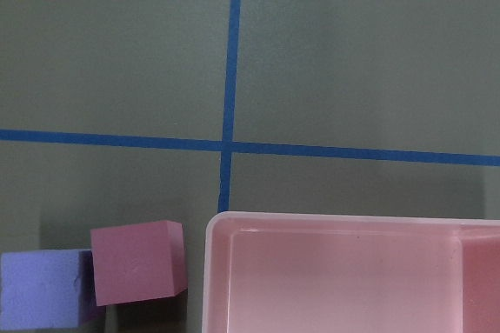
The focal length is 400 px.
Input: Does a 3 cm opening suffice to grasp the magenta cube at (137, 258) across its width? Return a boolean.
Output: false
